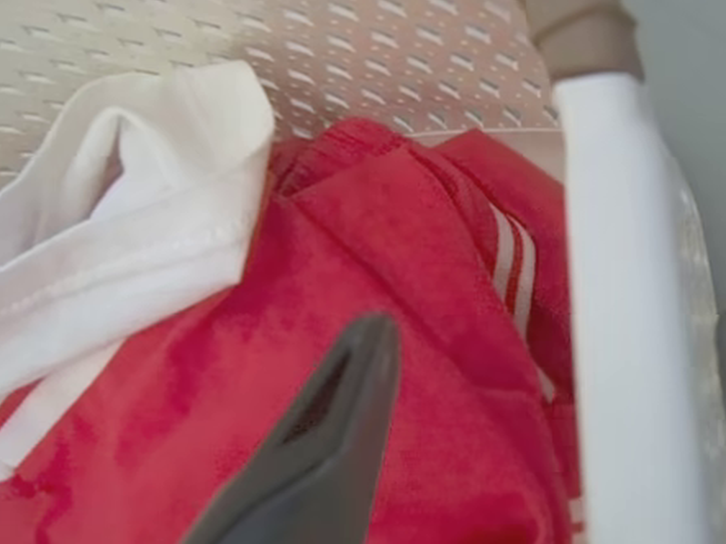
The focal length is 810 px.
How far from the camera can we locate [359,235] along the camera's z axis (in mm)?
184

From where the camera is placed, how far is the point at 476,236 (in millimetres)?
183

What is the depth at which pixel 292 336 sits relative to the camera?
0.173 metres

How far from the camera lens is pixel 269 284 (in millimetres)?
179

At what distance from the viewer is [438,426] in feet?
0.522

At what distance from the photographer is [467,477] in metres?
0.156

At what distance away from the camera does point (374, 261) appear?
18.1 cm

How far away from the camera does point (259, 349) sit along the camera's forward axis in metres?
0.174

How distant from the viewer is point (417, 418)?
0.160 m
